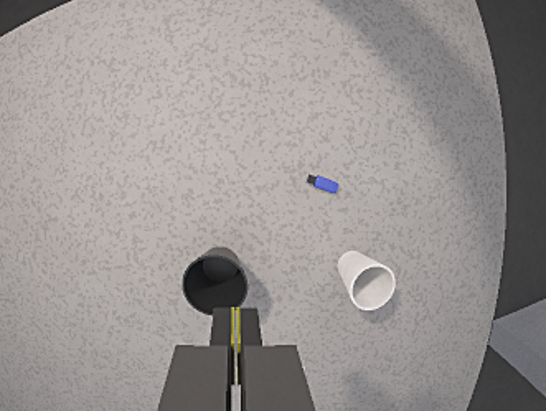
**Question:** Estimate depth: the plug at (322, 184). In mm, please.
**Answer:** approx. 436 millimetres

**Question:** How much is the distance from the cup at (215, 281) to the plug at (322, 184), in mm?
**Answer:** approx. 217 millimetres

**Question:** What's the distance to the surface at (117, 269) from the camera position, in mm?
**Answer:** approx. 438 millimetres

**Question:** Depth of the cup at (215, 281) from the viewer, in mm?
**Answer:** approx. 449 millimetres

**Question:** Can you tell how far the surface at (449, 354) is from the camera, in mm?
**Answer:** approx. 517 millimetres

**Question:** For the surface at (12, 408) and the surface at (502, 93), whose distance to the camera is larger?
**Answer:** the surface at (502, 93)

